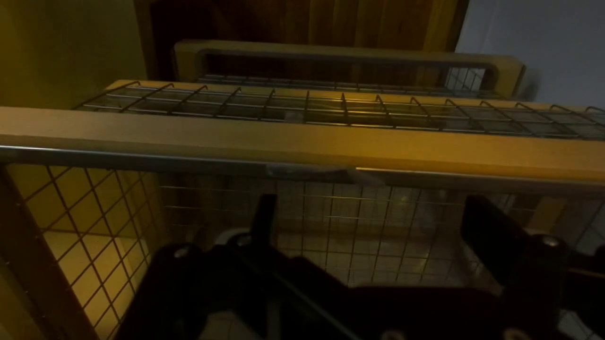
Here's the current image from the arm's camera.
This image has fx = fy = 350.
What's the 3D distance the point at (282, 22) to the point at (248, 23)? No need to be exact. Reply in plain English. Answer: It's about 11 cm.
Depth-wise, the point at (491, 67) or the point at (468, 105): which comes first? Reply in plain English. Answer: The point at (468, 105).
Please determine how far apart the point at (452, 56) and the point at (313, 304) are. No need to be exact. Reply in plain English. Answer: 65 cm
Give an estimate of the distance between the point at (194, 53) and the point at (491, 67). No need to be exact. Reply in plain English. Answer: Somewhere around 53 cm.
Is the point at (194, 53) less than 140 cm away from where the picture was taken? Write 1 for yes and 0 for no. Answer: 1
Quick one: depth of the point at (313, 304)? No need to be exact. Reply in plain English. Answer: Estimated at 8 cm.
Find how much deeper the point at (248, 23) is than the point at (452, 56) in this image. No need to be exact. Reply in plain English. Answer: Roughly 44 cm farther from the camera.
